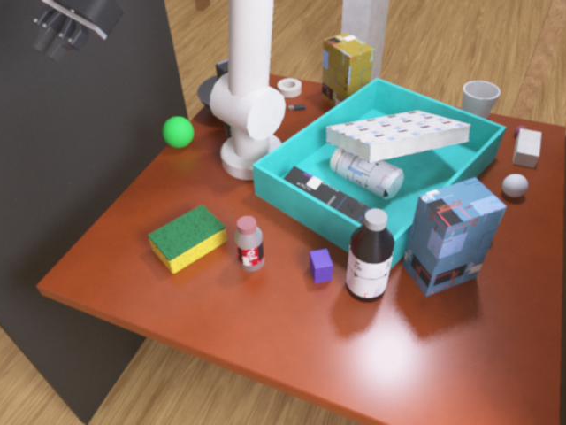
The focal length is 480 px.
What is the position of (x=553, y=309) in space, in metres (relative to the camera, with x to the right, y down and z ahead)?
(0.410, 0.147, 0.733)

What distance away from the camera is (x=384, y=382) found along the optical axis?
659 mm

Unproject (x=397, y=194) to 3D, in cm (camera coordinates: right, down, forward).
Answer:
(21.9, -3.5, 91.7)

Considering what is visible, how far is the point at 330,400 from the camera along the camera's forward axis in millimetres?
643

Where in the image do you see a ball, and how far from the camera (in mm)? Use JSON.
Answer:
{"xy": [178, 132], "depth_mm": 1000}

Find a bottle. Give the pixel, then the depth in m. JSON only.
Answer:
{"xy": [370, 258], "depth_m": 0.673}

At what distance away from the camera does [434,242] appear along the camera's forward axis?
0.683 m

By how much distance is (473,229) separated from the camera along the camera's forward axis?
2.205ft

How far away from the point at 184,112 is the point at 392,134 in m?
0.810

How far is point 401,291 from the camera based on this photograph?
0.764 metres

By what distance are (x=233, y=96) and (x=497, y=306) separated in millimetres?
565

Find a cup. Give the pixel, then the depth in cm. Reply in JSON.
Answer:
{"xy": [477, 104], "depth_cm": 101.3}

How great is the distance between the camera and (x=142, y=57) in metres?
1.225

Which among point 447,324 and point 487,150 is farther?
point 487,150

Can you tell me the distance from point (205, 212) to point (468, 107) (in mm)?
610

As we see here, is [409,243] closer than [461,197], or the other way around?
[461,197]

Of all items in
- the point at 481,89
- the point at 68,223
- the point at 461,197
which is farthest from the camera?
the point at 68,223

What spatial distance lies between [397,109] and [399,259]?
422 millimetres

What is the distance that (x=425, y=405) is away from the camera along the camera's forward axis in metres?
0.635

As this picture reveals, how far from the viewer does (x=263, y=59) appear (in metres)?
0.828
